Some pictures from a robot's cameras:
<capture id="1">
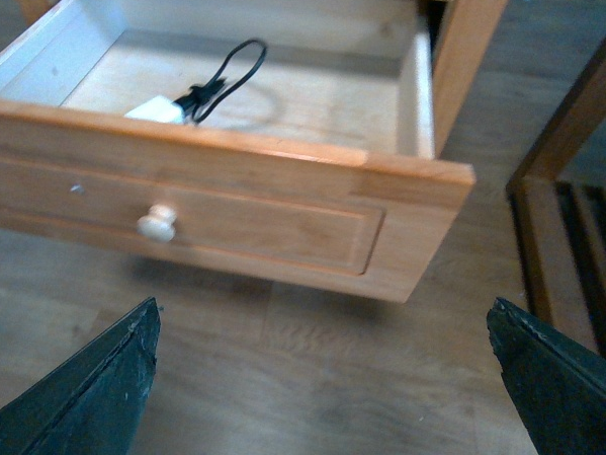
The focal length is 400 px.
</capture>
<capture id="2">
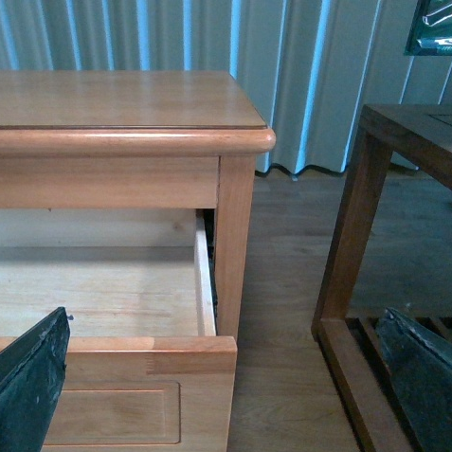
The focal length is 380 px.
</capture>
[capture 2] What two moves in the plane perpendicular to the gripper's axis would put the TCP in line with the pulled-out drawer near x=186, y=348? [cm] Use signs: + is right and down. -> (-0.8, 12.2)
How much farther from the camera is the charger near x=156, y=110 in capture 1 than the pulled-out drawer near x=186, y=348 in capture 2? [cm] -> 12.7
